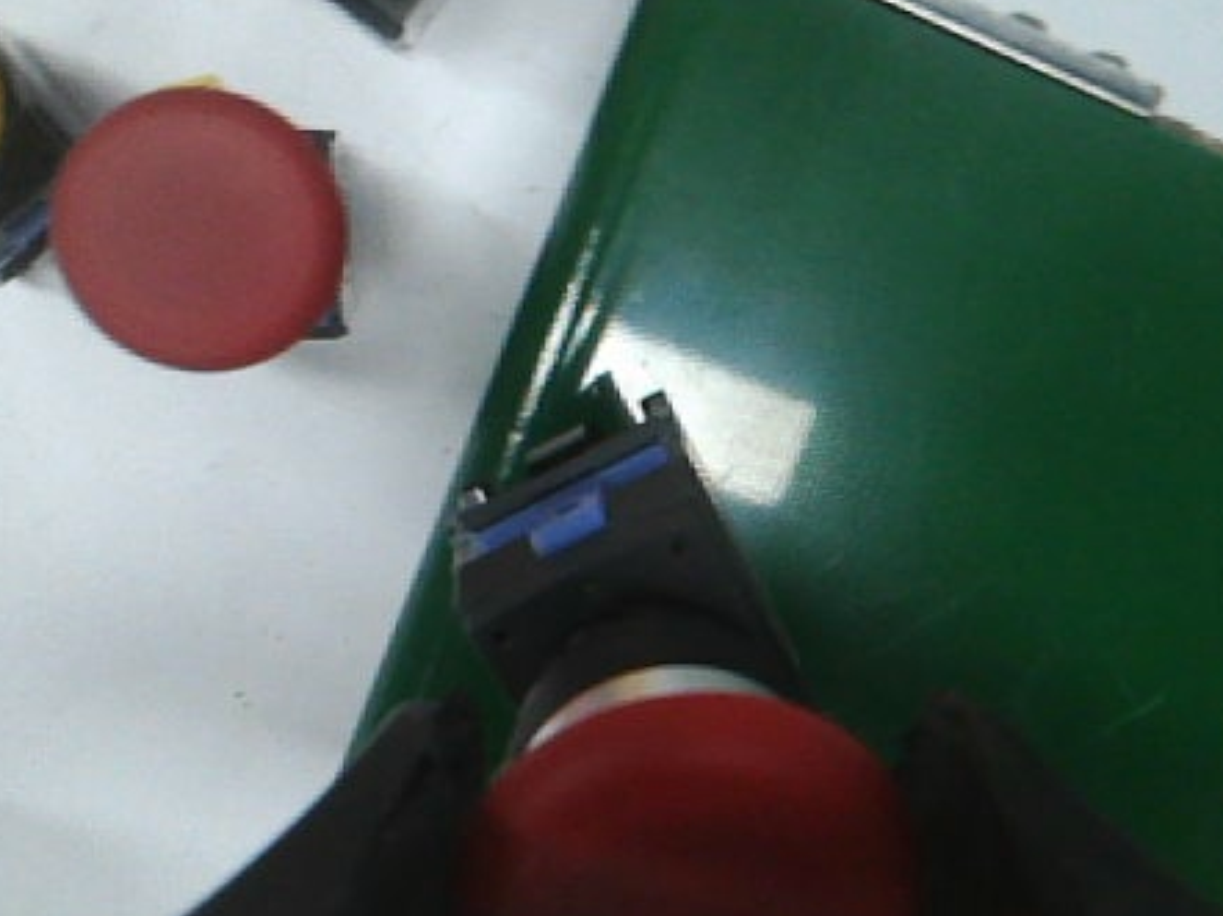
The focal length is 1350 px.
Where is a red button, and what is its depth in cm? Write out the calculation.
Pixel: (200, 208)
Edge pixels: (53, 229), (344, 229)
Span in the image = 344 - 53 = 291 px
Physical span: about 3.8 cm
Distance from the camera = focal length * physical span / span in the image = 1350 * 3.8 / 291 = 17.6 cm
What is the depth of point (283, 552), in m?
0.27
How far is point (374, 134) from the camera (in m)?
0.26
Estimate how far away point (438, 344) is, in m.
0.26
